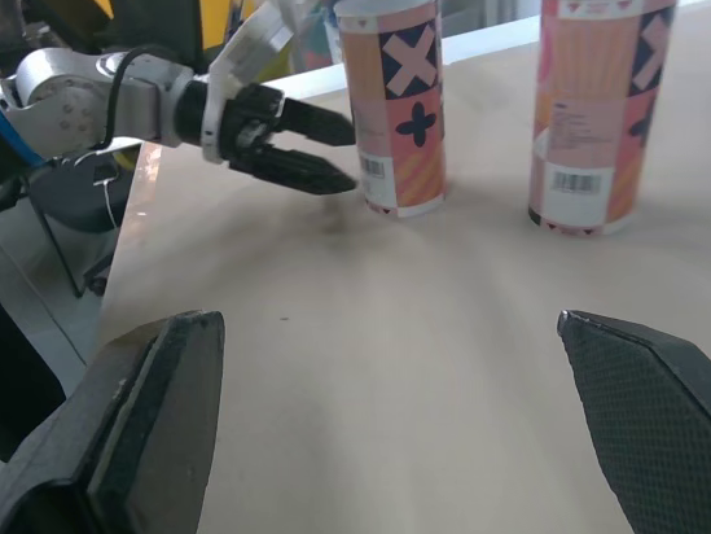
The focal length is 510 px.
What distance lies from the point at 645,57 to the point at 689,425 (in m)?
0.27

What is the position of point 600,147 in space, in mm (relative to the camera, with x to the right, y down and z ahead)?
(145, -71, 302)

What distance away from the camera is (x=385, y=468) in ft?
0.77

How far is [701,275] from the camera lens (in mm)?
300

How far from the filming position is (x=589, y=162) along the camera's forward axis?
1.013ft

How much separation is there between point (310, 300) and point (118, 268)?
0.18 metres

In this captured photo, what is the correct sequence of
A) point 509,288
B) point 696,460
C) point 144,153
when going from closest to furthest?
point 696,460, point 509,288, point 144,153

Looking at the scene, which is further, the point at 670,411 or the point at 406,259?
the point at 406,259

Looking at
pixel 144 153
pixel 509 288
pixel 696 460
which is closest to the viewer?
pixel 696 460

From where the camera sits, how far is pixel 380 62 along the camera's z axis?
1.079ft

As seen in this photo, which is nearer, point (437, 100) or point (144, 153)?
point (437, 100)

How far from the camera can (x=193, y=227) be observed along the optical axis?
1.423 ft

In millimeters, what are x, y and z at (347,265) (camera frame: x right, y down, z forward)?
(-5, -1, 360)

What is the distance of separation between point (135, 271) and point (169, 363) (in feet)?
1.18

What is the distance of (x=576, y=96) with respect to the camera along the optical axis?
29.1 centimetres

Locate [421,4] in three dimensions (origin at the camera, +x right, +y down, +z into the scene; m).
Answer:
(0.041, -0.163, 0.317)

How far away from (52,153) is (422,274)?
0.924 ft

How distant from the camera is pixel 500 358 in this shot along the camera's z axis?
10.75 inches

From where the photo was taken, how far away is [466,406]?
25.3 centimetres

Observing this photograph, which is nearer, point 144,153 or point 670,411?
point 670,411

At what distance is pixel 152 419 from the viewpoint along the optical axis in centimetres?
6.1

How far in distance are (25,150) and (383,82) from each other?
0.852 ft

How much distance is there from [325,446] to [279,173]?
21.1cm
